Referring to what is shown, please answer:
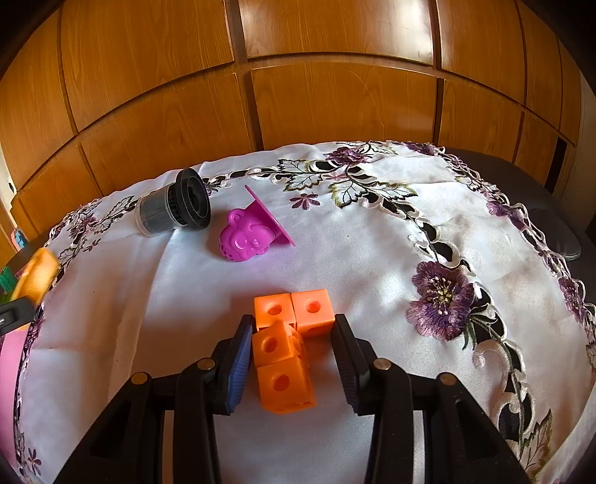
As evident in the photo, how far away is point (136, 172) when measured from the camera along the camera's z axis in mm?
369

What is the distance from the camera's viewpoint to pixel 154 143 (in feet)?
1.111

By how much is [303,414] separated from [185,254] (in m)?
0.149

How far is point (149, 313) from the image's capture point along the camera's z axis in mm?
134

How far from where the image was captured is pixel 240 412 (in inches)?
3.58

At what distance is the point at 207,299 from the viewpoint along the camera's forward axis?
14.3cm

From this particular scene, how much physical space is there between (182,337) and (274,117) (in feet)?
1.237

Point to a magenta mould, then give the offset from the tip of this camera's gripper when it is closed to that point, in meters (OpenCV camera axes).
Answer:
(250,236), offset (-0.029, -0.052, 0.019)

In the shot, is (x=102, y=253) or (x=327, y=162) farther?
(x=327, y=162)

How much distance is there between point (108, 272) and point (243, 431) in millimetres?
189

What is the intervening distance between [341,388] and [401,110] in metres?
0.476

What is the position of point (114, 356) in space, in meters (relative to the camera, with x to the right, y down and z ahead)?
(-0.119, 0.065, 0.108)

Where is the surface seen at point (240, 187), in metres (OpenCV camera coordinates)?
(-0.061, -0.083, 0.250)

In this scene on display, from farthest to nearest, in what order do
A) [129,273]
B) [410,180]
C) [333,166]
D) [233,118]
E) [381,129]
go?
[381,129] > [233,118] > [333,166] > [410,180] > [129,273]

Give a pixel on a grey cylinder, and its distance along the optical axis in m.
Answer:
[173,209], 0.174 m

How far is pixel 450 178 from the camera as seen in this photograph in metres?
0.237

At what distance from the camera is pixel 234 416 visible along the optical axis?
90mm

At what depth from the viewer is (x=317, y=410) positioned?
0.296 feet

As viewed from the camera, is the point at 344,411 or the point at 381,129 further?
the point at 381,129

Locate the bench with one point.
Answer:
(559, 231)
